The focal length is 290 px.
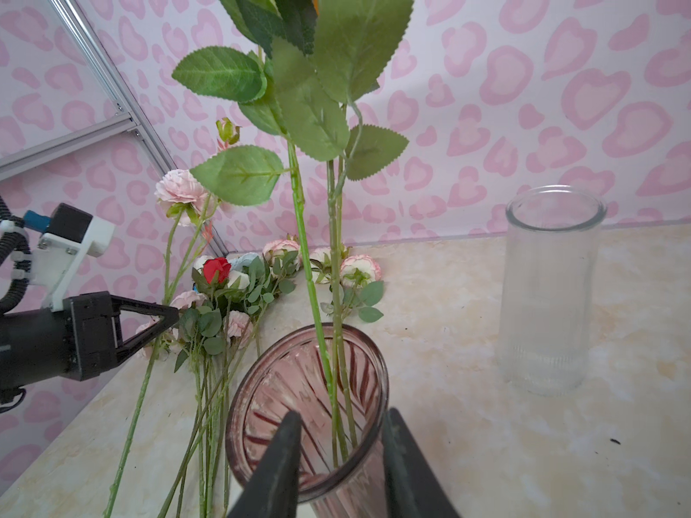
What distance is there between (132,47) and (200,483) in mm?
792

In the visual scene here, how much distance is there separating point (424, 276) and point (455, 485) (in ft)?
0.985

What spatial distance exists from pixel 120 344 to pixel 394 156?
0.293 metres

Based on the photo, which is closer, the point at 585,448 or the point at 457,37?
the point at 585,448

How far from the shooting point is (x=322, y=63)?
5.51 inches

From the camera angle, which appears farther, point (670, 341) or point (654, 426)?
point (670, 341)

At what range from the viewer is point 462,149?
514 mm

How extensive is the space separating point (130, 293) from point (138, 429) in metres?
0.357

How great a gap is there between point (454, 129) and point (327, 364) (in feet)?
1.500

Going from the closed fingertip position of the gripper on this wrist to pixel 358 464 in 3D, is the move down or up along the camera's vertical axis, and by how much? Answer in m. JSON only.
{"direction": "down", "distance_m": 0.034}

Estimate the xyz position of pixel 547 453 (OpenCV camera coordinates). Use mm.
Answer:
(194, 175, 282)

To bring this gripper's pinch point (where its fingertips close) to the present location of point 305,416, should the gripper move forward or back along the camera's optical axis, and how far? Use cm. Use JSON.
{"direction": "forward", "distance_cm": 10.3}

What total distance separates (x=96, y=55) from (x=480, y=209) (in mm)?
879

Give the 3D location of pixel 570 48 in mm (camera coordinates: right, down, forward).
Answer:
(302, -265, 396)

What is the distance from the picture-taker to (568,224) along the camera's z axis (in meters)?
0.230

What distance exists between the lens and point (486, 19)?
0.409 meters

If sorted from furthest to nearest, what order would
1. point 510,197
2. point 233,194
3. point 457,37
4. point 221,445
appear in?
1. point 510,197
2. point 457,37
3. point 221,445
4. point 233,194

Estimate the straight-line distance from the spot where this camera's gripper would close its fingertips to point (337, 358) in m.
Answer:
0.093

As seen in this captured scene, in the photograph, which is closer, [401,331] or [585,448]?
[585,448]

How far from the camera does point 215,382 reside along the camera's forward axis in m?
0.471

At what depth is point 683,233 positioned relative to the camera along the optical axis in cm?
42.2

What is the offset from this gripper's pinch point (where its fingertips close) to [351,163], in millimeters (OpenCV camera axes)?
(7, -105, 82)

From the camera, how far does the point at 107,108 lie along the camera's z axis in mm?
669

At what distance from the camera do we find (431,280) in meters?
0.510

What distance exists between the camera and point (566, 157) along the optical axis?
1.534 ft

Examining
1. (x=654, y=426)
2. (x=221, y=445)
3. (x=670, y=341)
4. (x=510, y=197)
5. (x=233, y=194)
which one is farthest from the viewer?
(x=510, y=197)

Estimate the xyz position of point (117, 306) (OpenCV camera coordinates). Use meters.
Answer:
(-0.219, 0.043, 0.273)
